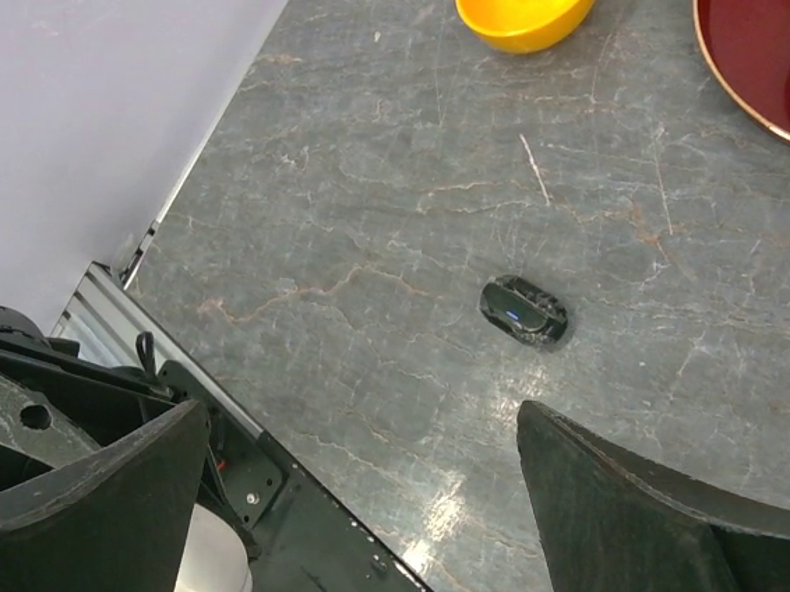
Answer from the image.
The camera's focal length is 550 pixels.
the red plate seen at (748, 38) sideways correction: Right by 26.3 centimeters
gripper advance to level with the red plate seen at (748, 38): 31.1 centimeters
